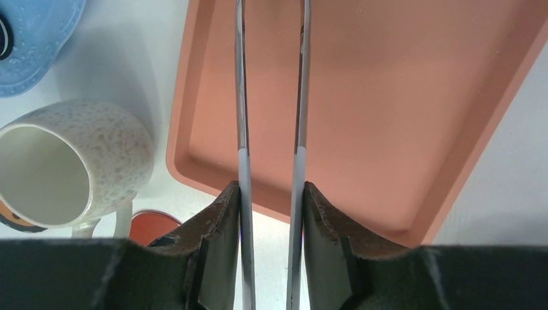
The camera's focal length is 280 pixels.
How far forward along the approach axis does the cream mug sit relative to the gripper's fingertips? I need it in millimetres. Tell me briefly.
Around 36mm forward.
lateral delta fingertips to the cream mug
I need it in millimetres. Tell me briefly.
Estimate: 127mm left.
